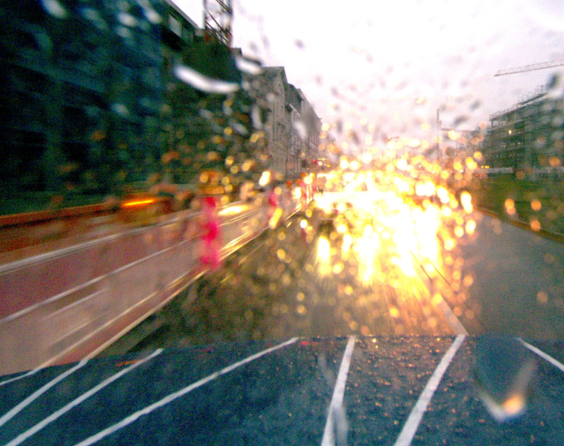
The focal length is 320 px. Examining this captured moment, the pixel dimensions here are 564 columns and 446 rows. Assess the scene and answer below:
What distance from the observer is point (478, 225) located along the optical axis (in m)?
8.46

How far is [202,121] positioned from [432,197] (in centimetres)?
1308

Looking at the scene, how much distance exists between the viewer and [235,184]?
10.6 metres

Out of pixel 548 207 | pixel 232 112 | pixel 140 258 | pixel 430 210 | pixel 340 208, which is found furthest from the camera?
pixel 430 210

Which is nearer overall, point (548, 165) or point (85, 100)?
point (85, 100)

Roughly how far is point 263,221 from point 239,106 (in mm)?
4120

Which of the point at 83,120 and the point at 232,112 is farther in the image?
the point at 83,120

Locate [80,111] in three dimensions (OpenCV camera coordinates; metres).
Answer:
(-6.87, -4.03, 12.68)

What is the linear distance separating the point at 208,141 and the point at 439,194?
15543 millimetres

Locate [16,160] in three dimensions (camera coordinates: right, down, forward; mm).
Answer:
(-7335, -1910, 10938)

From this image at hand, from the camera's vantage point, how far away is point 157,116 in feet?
45.7

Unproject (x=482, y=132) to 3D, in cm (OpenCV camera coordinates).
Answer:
(1631, -717, 2280)

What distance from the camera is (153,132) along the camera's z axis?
16.7m

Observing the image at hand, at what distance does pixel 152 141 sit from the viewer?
45.4 ft

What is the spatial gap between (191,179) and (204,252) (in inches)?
239

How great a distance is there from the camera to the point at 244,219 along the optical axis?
282 inches

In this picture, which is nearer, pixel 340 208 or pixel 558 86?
pixel 340 208

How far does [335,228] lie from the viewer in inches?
368

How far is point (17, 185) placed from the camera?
36.3ft

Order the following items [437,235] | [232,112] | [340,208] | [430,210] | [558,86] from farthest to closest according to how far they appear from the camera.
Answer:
1. [558,86]
2. [430,210]
3. [232,112]
4. [340,208]
5. [437,235]

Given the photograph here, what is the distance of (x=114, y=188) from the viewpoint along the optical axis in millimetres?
14645

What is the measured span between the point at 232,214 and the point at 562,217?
32.3 ft

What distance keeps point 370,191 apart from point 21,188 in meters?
10.5
